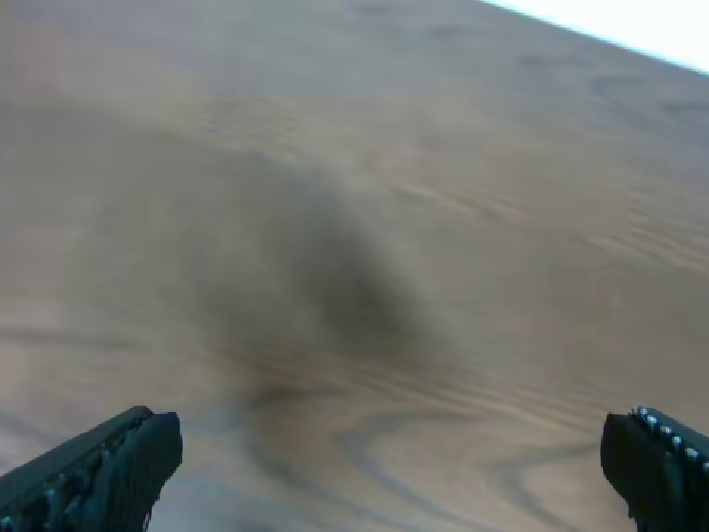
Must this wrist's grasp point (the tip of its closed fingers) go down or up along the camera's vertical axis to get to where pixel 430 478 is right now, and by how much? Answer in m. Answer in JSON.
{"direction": "down", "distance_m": 0.111}

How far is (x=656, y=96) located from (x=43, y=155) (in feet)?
2.164

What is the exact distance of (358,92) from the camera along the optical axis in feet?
1.587

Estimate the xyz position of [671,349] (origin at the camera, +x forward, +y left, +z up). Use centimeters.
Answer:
(40.1, -28.1, -7.4)

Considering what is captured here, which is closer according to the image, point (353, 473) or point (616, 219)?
point (353, 473)

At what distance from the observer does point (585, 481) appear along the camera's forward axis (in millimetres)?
337

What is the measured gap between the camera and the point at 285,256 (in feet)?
1.262

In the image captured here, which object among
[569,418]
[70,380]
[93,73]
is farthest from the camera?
[93,73]

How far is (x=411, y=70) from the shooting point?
51.3 centimetres

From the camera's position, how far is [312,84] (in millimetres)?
477

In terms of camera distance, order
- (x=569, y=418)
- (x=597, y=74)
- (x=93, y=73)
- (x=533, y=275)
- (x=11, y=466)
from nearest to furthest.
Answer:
(x=11, y=466) < (x=569, y=418) < (x=533, y=275) < (x=93, y=73) < (x=597, y=74)

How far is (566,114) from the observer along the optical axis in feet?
1.719

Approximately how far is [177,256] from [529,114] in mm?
388

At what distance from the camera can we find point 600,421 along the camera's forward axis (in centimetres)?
36.0

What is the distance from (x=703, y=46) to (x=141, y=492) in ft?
2.593

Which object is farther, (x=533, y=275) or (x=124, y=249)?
(x=533, y=275)

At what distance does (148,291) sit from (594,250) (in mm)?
385

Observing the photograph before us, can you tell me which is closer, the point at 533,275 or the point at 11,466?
the point at 11,466

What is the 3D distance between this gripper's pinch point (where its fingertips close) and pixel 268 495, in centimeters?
24.5

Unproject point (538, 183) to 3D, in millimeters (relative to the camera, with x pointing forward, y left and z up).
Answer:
(466, -184, 82)

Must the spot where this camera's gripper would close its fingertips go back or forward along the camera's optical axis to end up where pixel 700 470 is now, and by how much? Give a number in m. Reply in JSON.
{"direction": "back", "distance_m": 0.029}

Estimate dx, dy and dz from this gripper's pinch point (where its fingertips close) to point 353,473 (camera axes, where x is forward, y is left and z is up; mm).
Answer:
(224, 7, -104)

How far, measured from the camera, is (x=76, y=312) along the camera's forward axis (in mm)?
340

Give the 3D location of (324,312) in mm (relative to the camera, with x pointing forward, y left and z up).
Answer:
(368, 22, -35)

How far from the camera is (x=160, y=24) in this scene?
481 mm

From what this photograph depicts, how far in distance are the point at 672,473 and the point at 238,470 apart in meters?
0.286

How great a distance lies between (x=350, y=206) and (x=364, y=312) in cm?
9.8
